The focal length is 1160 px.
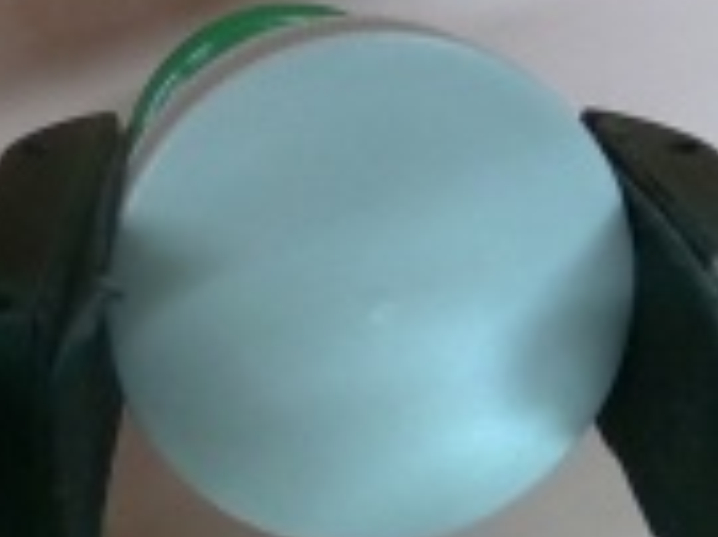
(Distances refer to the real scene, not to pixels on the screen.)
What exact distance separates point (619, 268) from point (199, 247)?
32 millimetres

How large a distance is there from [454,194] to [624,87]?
0.355ft

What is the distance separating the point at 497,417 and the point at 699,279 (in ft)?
0.061

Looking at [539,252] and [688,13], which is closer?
[539,252]

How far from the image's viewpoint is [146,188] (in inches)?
3.25

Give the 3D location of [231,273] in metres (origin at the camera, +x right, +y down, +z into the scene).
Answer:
(-0.009, 0.000, 0.084)

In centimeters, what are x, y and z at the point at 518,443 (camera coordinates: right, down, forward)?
(1.2, 1.3, 9.2)

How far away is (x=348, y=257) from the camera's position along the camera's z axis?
85 mm

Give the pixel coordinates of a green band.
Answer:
(236,34)

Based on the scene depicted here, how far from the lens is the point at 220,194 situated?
0.083 m

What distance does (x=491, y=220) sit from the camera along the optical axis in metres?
0.086

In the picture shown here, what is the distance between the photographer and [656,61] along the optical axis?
0.185 metres

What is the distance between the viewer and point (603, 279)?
90mm

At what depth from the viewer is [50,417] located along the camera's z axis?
0.074 meters

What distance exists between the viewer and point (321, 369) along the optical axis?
8.7 cm

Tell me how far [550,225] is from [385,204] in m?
0.013
